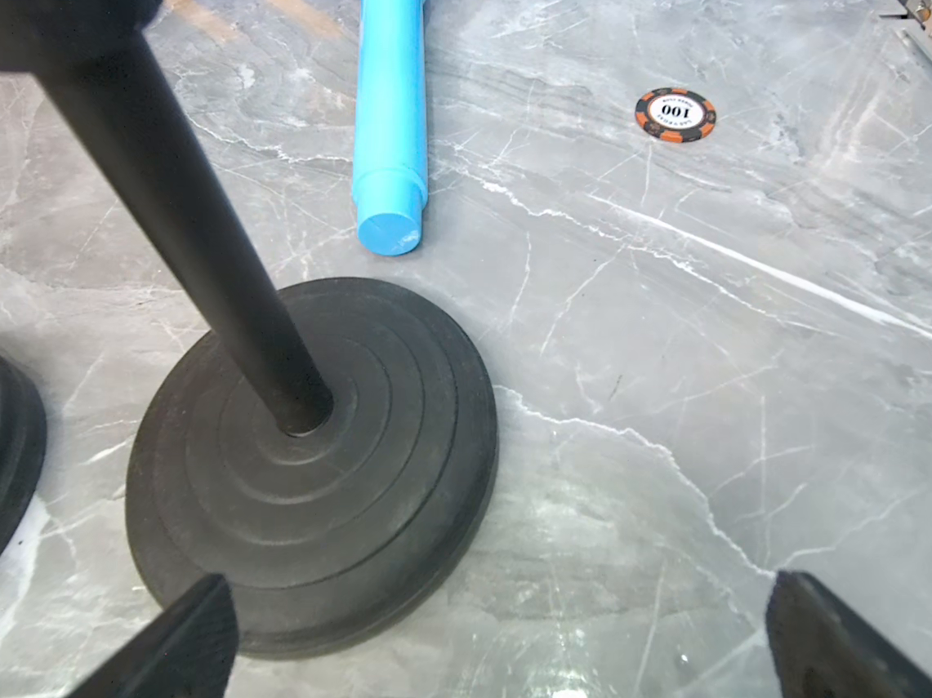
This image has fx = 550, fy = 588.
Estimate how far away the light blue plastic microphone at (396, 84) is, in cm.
25.4
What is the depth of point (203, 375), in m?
0.180
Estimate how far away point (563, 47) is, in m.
0.327
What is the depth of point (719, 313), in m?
0.211
